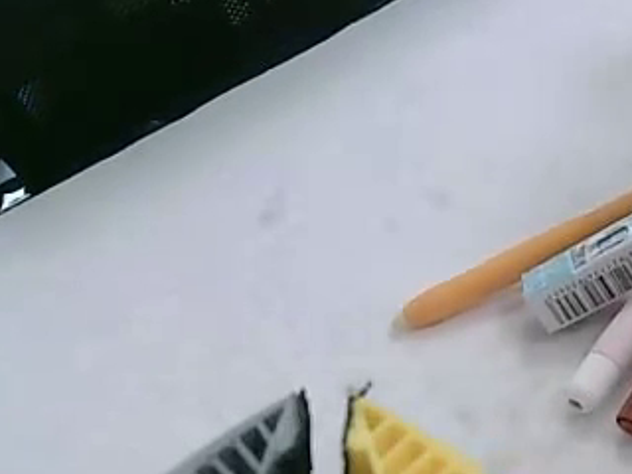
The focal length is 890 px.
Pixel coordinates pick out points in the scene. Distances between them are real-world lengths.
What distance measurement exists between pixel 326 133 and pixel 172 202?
3.01 inches

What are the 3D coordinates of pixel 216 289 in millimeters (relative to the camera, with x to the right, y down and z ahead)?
(-39, 20, 348)

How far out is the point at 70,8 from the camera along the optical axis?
1.836ft

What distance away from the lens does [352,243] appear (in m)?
0.336

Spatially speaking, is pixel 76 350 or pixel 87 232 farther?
pixel 87 232

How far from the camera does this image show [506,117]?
35.9 cm

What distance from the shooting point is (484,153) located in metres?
0.347

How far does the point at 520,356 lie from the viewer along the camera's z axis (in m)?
0.263

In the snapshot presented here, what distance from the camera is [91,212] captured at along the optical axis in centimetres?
42.9

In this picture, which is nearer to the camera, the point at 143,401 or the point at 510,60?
the point at 143,401

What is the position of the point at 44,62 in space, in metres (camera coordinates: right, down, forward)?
(-0.171, -0.110, 0.582)

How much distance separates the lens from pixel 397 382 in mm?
275

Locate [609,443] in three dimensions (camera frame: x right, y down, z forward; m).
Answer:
(0.077, 0.054, 0.228)

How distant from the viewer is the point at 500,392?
25.6 cm

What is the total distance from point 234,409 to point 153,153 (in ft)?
0.631

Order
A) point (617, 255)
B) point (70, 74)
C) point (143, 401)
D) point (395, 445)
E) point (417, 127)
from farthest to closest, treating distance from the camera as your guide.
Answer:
point (70, 74), point (417, 127), point (143, 401), point (617, 255), point (395, 445)

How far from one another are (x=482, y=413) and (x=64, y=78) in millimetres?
430

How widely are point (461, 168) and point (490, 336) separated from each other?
92 mm

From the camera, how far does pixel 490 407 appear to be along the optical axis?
0.829 feet

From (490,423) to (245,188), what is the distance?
0.182 metres

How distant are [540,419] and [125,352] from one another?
16.6 centimetres

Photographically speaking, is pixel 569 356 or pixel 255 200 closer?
pixel 569 356

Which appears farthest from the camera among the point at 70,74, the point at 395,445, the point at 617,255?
the point at 70,74
